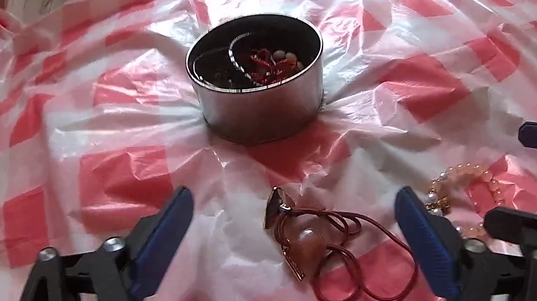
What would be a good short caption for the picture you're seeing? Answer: Jewelry and a metal tin on a checked tablecloth
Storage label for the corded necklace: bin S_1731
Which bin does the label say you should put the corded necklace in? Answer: Bin S_1731
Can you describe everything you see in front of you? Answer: I see a table covered with a shiny red-and-white checked plastic cloth. An open metal tin holding some jewelry sits toward the back, with a pendant on a dark reddish cord nearer to me and a beaded bracelet off to the right. Dark gripper fingers reach in from the lower edges of the view.
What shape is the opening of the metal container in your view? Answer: Its opening is round.
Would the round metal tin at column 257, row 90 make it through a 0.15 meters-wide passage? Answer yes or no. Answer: Yes.
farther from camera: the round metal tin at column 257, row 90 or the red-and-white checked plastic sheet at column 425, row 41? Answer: The red-and-white checked plastic sheet.
